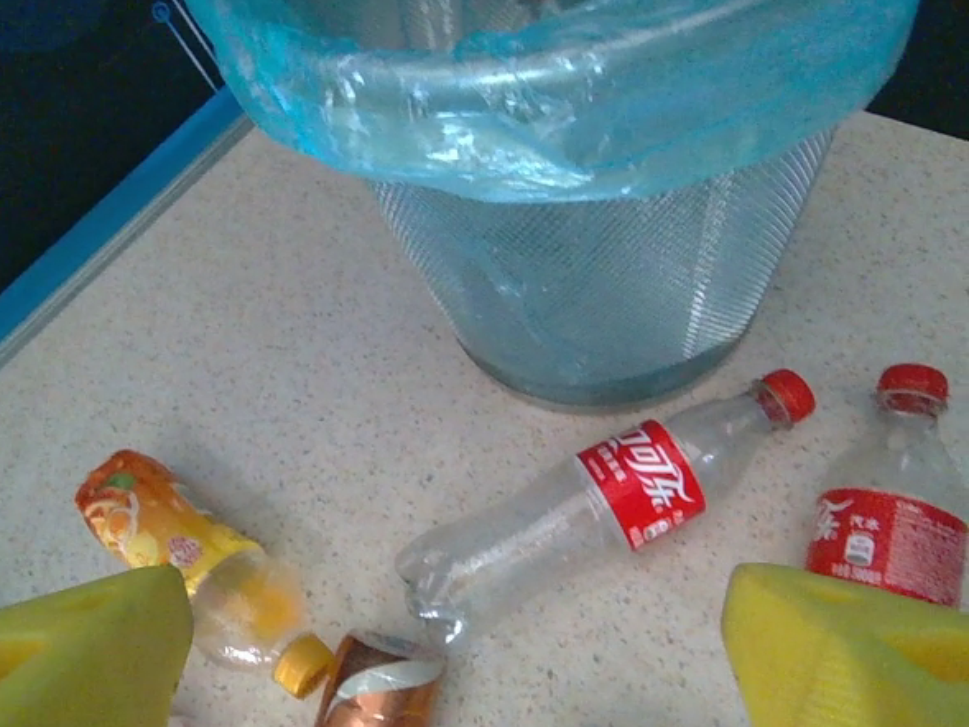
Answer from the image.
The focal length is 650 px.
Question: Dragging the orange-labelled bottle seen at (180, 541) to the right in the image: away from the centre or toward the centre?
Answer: toward the centre

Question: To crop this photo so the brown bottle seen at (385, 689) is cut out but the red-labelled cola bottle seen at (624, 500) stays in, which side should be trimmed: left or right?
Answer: left

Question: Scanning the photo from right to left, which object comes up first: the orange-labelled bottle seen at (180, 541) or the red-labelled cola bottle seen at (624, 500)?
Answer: the red-labelled cola bottle

